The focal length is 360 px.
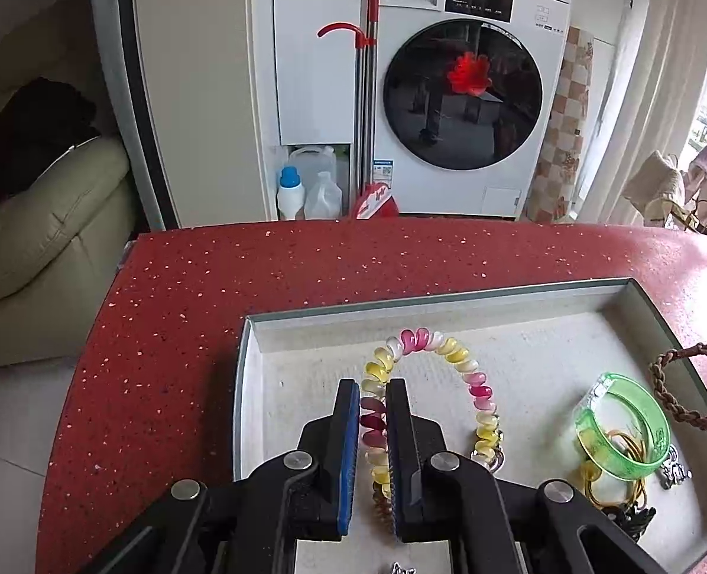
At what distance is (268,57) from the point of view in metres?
0.87

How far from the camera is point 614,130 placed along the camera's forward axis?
886 mm

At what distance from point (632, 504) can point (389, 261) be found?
254mm

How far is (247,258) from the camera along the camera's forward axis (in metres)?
0.30

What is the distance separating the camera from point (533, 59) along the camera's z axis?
84.0 centimetres

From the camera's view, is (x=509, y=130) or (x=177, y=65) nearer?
(x=177, y=65)

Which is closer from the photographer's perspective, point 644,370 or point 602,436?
point 602,436

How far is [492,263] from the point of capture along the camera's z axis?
0.30 metres

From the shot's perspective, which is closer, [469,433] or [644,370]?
[469,433]

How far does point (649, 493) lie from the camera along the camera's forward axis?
141 mm

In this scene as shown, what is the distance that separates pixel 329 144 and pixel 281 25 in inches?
16.69

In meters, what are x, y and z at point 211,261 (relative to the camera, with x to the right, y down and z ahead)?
(-0.124, -0.023, 0.300)

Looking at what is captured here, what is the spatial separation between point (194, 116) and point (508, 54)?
864mm

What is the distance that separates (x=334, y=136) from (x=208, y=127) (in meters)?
0.46

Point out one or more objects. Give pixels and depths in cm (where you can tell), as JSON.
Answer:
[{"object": "cream sofa", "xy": [15, 224]}, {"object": "brown braided bracelet", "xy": [683, 413]}, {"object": "washing machine", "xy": [464, 88], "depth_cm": 92.5}, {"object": "grey tray", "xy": [429, 303], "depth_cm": 21.8}, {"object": "green bangle", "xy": [621, 439]}]

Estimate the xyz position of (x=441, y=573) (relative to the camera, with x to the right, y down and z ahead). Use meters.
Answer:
(0.040, 0.137, 0.131)

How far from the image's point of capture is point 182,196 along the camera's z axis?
0.85 m

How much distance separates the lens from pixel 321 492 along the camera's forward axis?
0.07m
